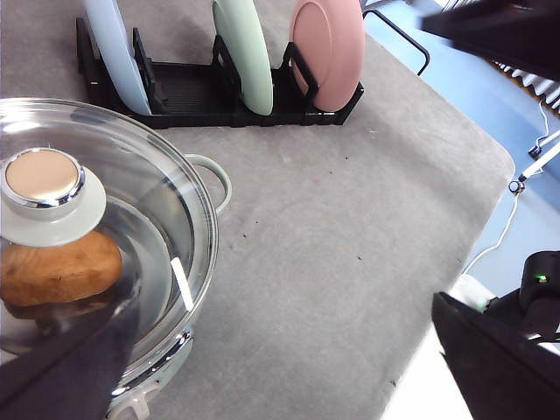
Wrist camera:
**Question:** is the spot at pixel 78,302 behind the spot at pixel 374,61 depth-wise
Options: Yes | No
**Answer:** No

**Question:** is the spot at pixel 23,225 behind the spot at pixel 4,296 depth-wise
Options: No | Yes
**Answer:** No

**Question:** is the spot at pixel 481,372 behind the spot at pixel 63,183 depth-wise
Options: Yes | No
**Answer:** No

**Question:** Measure the straight-line distance from the spot at pixel 87,340 to the spot at pixel 374,61.
Options: 91.4 cm | 55.7 cm
**Answer:** 91.4 cm

